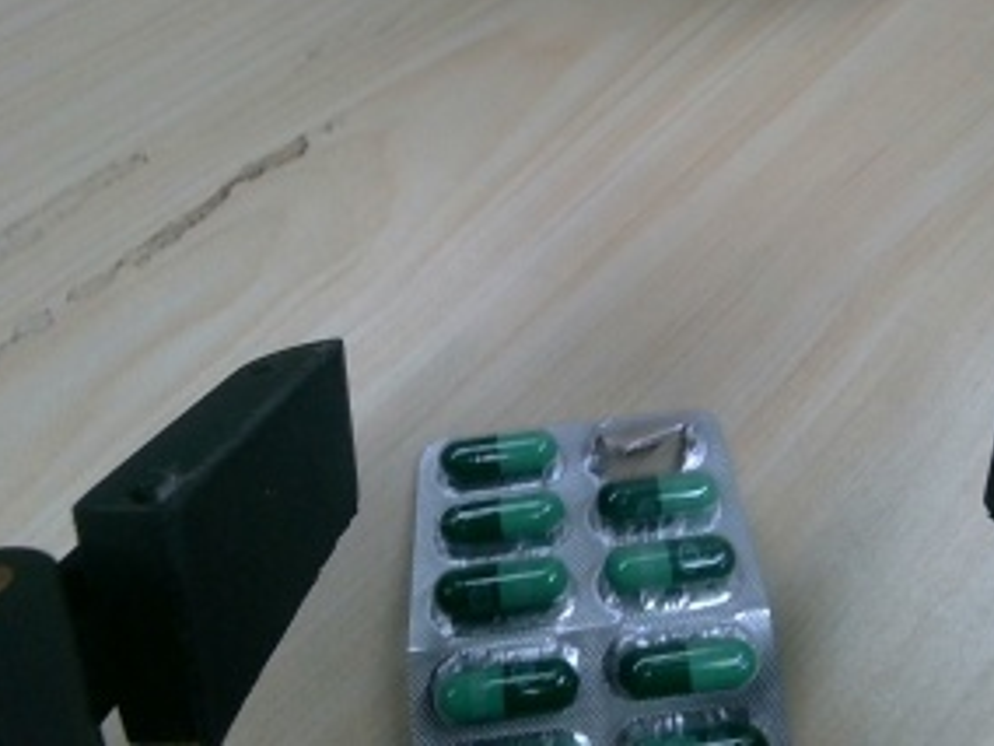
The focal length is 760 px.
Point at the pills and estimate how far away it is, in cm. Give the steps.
Location: (582, 579)
Edges: (411, 579), (761, 579)
Apparent size = 761 − 411 = 350 px
True size ≈ 5.8 cm
Distance from the camera = focal length × true size ÷ apparent size = 760 × 5.8 ÷ 350 = 12.6 cm
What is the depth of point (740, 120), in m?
0.185
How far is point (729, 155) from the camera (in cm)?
18.0
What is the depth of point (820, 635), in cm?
13.2
